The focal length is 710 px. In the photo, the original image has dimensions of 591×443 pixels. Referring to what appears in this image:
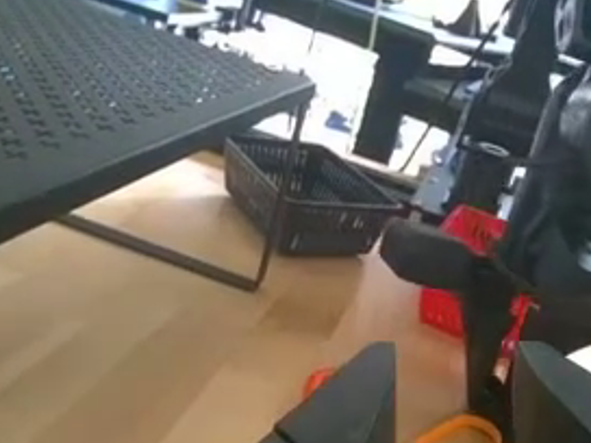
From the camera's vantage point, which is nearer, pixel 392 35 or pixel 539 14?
pixel 539 14

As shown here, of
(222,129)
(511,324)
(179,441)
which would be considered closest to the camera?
(222,129)

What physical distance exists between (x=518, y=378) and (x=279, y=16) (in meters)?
1.36

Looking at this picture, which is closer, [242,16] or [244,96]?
[244,96]

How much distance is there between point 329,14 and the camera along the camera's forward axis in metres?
1.32

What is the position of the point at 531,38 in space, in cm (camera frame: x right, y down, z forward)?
(21.3, -16.5, 61.8)

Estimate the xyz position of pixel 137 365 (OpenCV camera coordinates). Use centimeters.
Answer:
(-8.6, 8.1, 40.4)

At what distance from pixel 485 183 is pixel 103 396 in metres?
0.45

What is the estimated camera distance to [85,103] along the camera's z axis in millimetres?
289

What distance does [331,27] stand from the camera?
1.32 metres

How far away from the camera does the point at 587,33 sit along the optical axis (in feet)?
1.19

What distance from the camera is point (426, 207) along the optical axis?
71.7 cm

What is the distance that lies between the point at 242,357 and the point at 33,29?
21.3cm

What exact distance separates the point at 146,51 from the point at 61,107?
0.444ft

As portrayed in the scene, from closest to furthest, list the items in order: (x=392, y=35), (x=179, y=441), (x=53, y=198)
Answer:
(x=53, y=198)
(x=179, y=441)
(x=392, y=35)

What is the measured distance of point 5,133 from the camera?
0.24 metres

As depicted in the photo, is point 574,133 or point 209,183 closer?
point 574,133

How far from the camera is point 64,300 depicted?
0.45 meters

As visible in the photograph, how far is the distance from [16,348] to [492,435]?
0.28m

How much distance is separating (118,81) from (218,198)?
1.080 ft

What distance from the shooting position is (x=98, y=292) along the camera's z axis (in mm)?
466

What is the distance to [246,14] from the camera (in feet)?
4.77

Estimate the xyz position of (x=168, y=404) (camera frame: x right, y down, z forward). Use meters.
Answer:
(-0.065, 0.097, 0.377)
